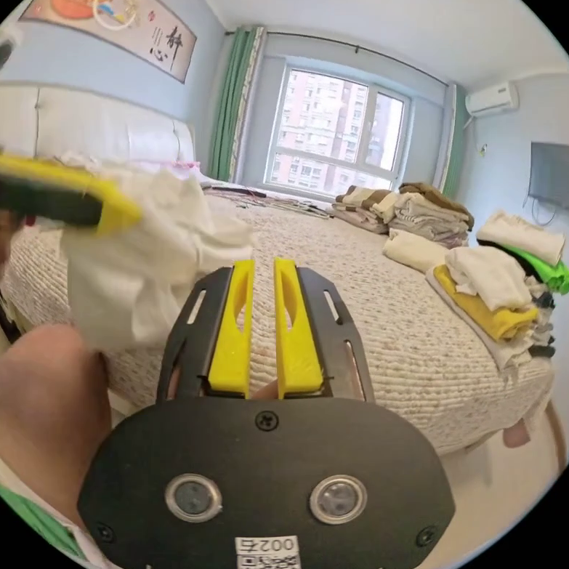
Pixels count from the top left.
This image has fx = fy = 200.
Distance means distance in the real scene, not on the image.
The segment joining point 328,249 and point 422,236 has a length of 22.9 inches.
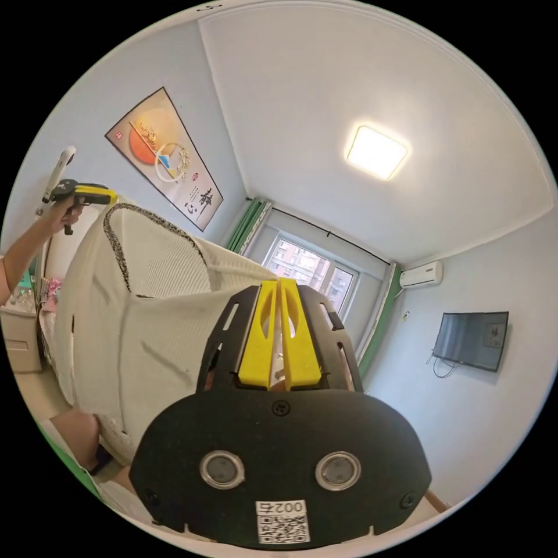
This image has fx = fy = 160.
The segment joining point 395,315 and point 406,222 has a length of 68.2 inches.
